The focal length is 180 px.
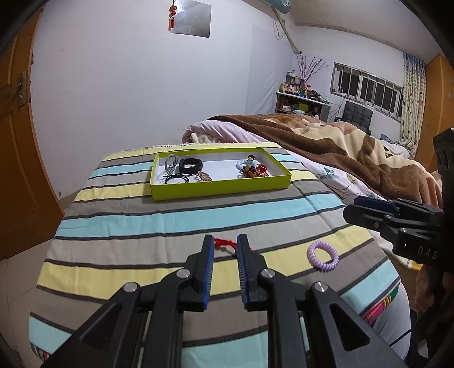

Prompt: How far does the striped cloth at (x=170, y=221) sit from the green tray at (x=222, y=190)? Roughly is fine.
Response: The striped cloth at (x=170, y=221) lies at a distance from the green tray at (x=222, y=190) of about 11cm.

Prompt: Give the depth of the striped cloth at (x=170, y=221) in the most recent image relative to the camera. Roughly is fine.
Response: Measured from the camera, the striped cloth at (x=170, y=221) in the most recent image is 26cm away.

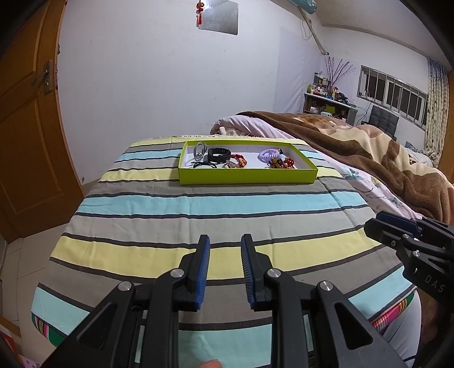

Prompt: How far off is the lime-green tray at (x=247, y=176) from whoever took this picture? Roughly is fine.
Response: The lime-green tray at (x=247, y=176) lies at roughly 31cm from the camera.

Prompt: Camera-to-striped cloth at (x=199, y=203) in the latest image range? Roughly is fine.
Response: Along the camera's viewing axis, the striped cloth at (x=199, y=203) in the latest image is 27cm out.

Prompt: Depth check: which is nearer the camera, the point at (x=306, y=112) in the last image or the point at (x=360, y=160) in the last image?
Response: Between the point at (x=306, y=112) in the last image and the point at (x=360, y=160) in the last image, the one more in the foreground is the point at (x=360, y=160) in the last image.

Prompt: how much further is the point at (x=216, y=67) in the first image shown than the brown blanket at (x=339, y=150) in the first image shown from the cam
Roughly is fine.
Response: How much farther the point at (x=216, y=67) in the first image shown is than the brown blanket at (x=339, y=150) in the first image shown from the camera: 62cm.

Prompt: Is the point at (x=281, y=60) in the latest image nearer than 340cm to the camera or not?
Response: yes

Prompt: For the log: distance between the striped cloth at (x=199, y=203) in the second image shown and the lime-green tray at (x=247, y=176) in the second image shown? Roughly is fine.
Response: The distance from the striped cloth at (x=199, y=203) in the second image shown to the lime-green tray at (x=247, y=176) in the second image shown is 10cm.

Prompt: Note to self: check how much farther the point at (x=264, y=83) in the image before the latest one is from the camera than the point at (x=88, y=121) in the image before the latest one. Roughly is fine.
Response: Relative to the camera, the point at (x=264, y=83) in the image before the latest one is deeper than the point at (x=88, y=121) in the image before the latest one by 103cm.

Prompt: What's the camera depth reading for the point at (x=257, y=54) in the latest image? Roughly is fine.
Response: The picture puts the point at (x=257, y=54) in the latest image at a depth of 130cm.

